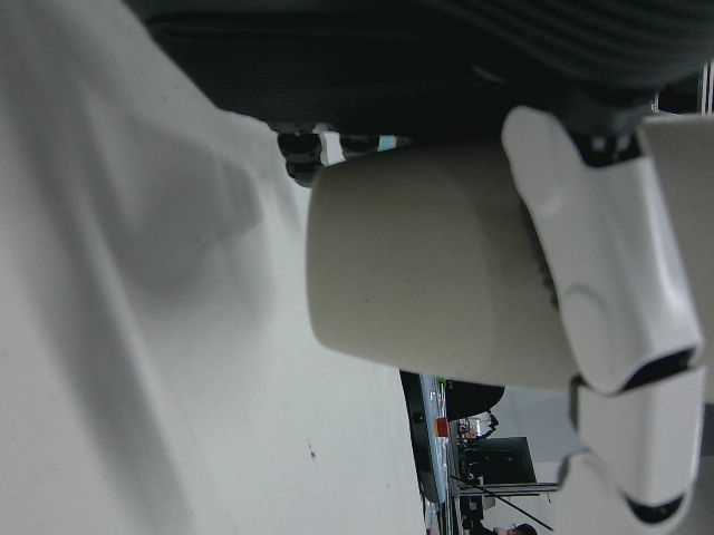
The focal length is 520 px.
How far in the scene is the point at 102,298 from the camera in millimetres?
132

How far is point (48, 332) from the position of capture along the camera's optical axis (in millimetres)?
114

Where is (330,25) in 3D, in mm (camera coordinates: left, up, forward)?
(4, 34, 74)

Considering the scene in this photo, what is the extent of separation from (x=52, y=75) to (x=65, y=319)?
0.06 metres

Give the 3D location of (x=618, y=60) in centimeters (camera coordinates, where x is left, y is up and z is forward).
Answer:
(-3.1, 2.4, 6.1)

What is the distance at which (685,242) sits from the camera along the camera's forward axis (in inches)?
3.50

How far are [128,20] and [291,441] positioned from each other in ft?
0.62

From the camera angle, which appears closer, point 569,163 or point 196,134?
point 569,163

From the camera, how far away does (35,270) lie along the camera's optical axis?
0.11m

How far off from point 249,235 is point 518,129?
0.536 feet

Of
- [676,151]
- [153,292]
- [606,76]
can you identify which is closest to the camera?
[606,76]

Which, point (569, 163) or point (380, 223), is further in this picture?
point (380, 223)

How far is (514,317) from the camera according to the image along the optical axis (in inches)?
3.90

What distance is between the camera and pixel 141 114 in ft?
0.52

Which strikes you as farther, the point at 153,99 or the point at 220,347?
the point at 220,347

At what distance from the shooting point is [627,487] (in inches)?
3.17

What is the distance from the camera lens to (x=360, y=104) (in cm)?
8.9

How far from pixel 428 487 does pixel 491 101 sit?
0.78 meters

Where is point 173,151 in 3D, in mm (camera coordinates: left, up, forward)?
(62, 38, 172)

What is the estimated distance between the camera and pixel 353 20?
73 mm

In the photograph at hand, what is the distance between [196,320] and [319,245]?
7.9cm

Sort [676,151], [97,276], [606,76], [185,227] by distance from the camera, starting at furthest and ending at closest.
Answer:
[185,227]
[97,276]
[676,151]
[606,76]
